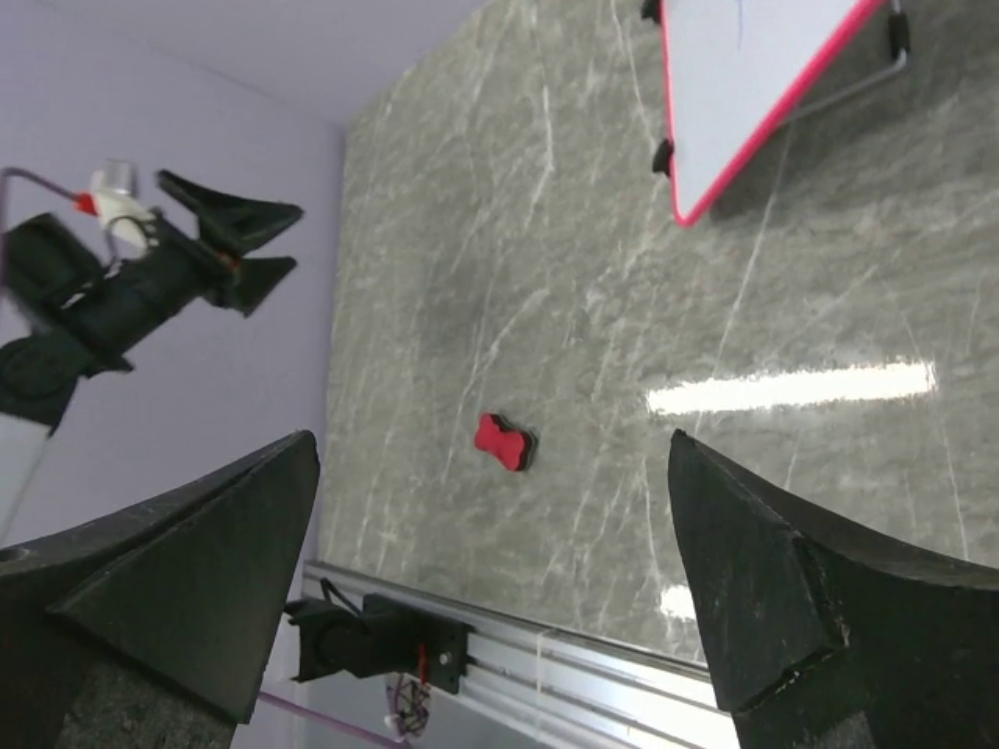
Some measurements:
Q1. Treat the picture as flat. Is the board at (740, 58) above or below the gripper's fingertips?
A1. In the picture, the board at (740, 58) is above the gripper's fingertips.

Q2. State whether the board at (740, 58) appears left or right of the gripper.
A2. Going by the photo, right.

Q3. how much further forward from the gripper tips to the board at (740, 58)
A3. About 29.4 cm.

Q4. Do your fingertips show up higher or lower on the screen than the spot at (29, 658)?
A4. The fingertips are higher in the picture.

